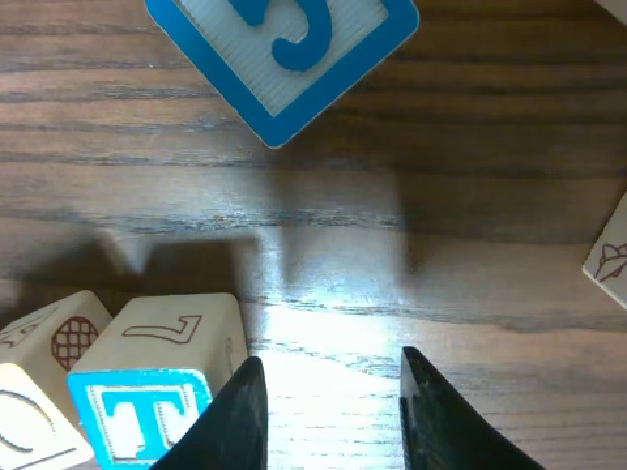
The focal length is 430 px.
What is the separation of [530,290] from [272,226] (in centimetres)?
6.8

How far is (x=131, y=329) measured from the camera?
0.099 m

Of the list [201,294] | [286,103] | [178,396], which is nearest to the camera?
[286,103]

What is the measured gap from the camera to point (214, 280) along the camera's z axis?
11.1 centimetres

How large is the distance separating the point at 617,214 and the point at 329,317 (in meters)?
0.074

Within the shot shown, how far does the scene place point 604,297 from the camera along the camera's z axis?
108 millimetres

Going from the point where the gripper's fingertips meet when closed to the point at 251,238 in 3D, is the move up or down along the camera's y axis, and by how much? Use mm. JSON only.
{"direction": "up", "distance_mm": 34}

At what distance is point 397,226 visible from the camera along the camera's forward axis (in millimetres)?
103

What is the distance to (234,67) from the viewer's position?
6.3cm

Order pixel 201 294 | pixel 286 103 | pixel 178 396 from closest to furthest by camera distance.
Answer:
pixel 286 103 → pixel 178 396 → pixel 201 294

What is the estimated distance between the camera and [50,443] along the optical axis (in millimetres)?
94

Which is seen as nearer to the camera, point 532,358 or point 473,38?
point 473,38

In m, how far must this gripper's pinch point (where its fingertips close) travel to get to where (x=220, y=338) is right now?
0.025

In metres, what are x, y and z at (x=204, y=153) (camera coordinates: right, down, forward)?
(-0.025, -0.019, 0.099)

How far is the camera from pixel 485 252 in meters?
0.105

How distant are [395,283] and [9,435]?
9.5 cm

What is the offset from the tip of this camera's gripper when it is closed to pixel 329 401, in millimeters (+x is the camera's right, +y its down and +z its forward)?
(3, 15, 30)

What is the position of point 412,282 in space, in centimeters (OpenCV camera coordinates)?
(2.5, 1.2, 10.9)

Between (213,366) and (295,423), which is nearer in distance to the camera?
(213,366)

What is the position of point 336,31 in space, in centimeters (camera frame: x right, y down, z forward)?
(0.3, -2.9, 6.1)

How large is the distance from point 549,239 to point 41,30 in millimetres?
125

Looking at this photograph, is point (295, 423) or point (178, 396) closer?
point (178, 396)

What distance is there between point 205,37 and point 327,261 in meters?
0.061

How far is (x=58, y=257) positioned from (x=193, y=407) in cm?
5.7

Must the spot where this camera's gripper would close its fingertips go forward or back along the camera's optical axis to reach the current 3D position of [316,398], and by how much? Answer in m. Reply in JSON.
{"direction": "forward", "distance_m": 0.030}

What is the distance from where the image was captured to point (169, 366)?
8.5 centimetres

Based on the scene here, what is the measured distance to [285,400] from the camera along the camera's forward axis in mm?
125
